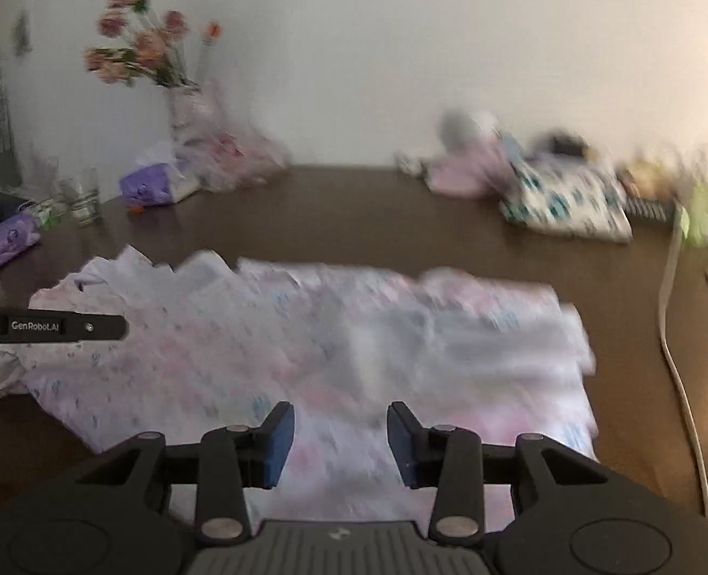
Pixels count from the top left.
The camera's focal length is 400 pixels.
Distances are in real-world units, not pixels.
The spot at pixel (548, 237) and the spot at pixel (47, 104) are two hundred twenty-six centimetres apart.
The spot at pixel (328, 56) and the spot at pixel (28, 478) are eighty-two centimetres apart.
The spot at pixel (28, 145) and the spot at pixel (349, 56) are two hundred twenty-seven centimetres apart.
